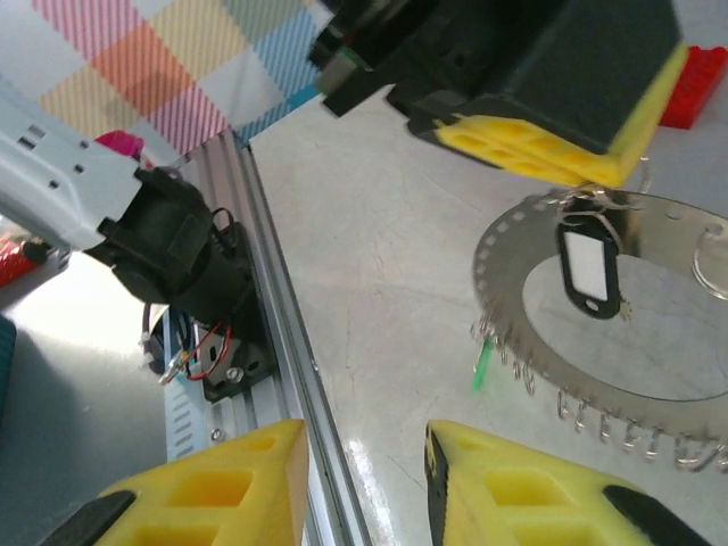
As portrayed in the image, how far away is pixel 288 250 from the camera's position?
1.466 feet

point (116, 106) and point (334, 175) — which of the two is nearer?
point (334, 175)

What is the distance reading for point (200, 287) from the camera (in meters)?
0.376

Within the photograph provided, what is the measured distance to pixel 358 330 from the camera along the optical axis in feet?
1.183

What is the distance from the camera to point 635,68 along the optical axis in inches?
4.24

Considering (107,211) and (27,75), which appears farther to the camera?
(27,75)

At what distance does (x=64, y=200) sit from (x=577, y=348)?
0.342 meters

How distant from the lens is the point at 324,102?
0.474 feet

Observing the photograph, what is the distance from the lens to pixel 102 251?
1.039 ft

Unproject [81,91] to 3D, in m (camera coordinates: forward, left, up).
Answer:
(0.550, 0.345, 0.228)

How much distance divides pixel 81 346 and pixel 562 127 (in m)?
0.558

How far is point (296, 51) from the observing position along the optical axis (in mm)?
600

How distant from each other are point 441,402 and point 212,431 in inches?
7.54

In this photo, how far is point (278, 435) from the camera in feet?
0.270

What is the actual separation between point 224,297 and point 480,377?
23.0cm

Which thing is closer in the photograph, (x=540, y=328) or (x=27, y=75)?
(x=540, y=328)

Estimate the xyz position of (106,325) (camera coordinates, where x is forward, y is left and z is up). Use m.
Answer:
(0.511, 0.290, -0.059)

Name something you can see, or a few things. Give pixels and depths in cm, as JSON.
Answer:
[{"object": "table", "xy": [375, 228], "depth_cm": 41.3}]
